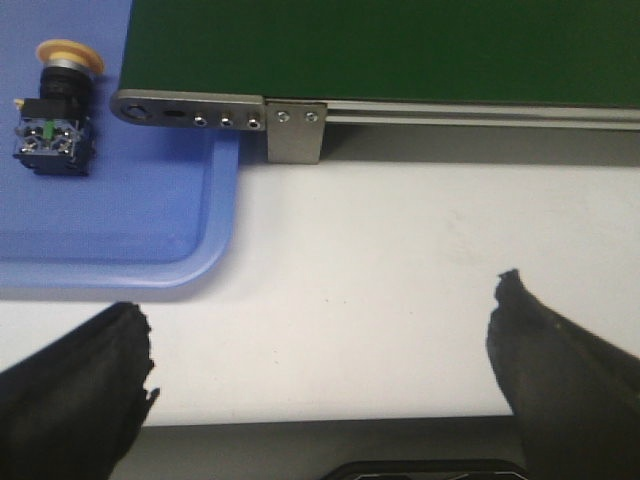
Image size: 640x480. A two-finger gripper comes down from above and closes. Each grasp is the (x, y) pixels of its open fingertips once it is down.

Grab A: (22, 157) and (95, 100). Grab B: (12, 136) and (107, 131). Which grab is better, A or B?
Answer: B

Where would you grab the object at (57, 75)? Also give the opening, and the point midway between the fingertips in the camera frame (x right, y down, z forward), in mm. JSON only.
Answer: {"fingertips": [[12, 114], [112, 120]], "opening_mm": 62, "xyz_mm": [-166, -65, 317]}

